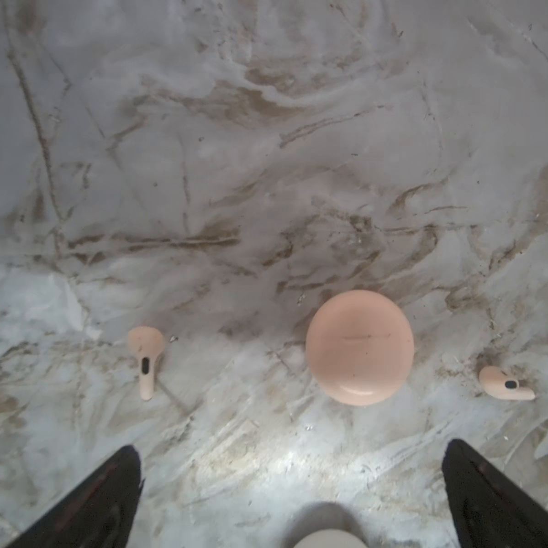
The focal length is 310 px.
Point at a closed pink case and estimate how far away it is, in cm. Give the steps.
Pixel: (361, 348)
Edges: (333, 297), (386, 398)
Size in the image = sqrt((386 - 333)^2 + (398 - 297)^2) = 114 px
Real size ≈ 4.9 cm
Distance = focal length * real size / size in the image = 310 * 4.9 / 114 = 13.3 cm
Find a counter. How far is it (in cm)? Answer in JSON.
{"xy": [285, 143], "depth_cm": 14.8}
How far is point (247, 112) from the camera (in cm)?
14.6
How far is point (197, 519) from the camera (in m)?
0.154
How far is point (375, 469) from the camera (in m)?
0.160
